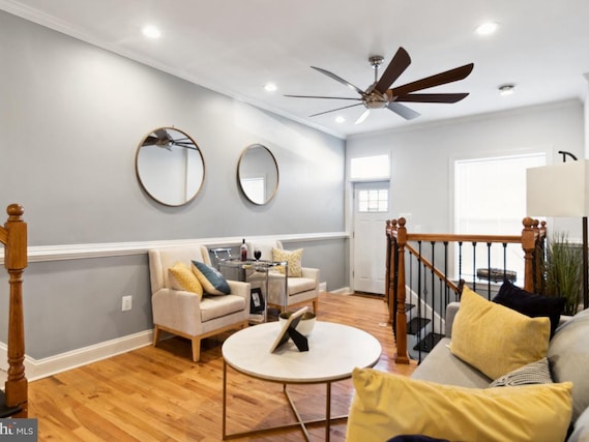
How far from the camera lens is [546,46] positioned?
3.20 m

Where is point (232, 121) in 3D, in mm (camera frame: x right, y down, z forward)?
(-761, -1219, 4384)

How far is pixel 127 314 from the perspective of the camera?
3.34 meters

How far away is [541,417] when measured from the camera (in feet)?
2.63

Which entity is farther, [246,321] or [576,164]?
[246,321]

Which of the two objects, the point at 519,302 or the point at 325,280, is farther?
the point at 325,280

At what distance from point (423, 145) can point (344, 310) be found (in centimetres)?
288

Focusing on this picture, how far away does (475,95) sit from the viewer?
14.5ft

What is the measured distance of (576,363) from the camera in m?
1.26

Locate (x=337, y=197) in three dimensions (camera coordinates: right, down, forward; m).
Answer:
(0.77, -0.42, 6.33)

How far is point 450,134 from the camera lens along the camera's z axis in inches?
213

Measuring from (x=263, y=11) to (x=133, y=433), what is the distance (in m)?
2.98

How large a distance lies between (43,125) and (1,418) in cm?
213

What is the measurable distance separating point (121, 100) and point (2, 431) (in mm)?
2679

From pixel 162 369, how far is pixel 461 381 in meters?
2.32

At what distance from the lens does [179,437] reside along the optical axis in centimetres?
205

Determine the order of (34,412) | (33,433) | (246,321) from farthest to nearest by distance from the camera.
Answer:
(246,321) → (34,412) → (33,433)

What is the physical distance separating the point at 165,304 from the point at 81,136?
164cm

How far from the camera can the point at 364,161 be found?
20.8ft

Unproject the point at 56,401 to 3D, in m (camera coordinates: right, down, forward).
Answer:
(-1.61, 1.22, 2.43)

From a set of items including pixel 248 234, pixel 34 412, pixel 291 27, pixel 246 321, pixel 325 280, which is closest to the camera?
pixel 34 412

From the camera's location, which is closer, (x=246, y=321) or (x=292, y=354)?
(x=292, y=354)

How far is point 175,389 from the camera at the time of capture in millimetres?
2606
